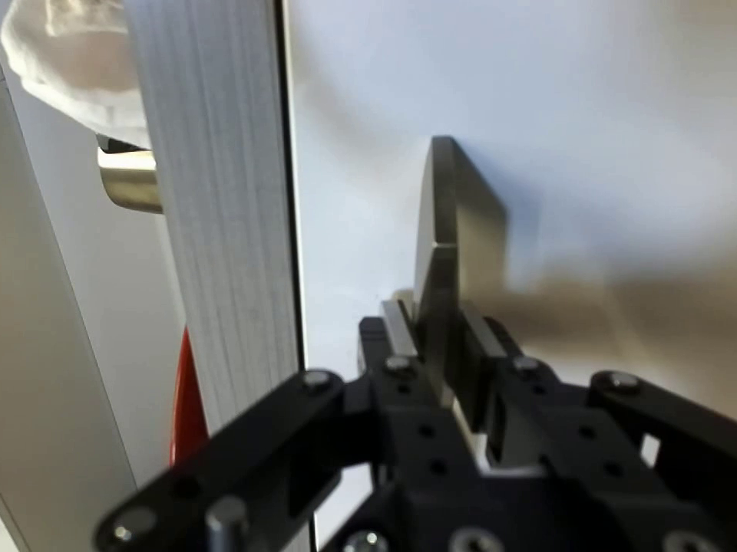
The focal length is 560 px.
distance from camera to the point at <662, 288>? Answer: 17.2 cm
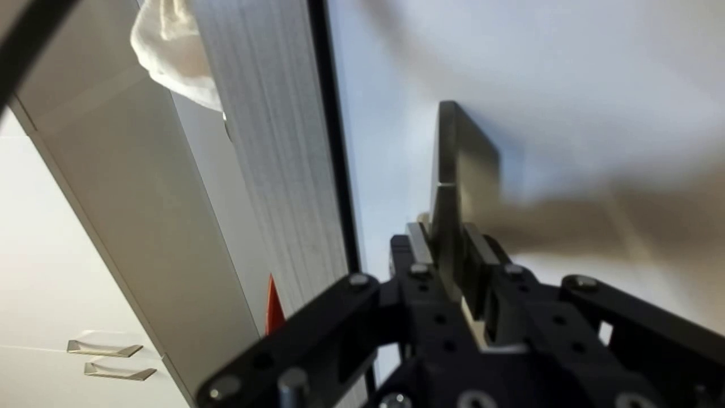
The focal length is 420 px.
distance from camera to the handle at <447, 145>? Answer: 14.1 cm
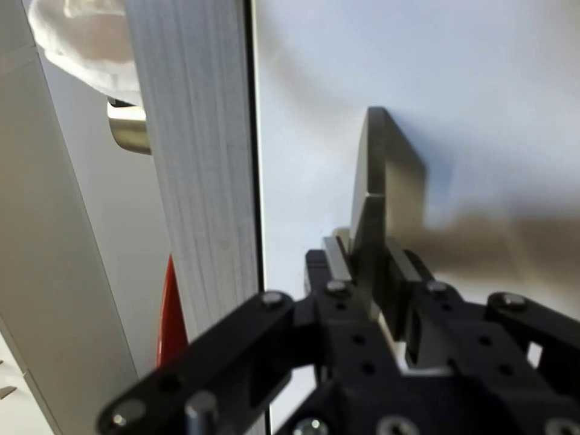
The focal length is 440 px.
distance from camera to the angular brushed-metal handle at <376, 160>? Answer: 13.7 cm
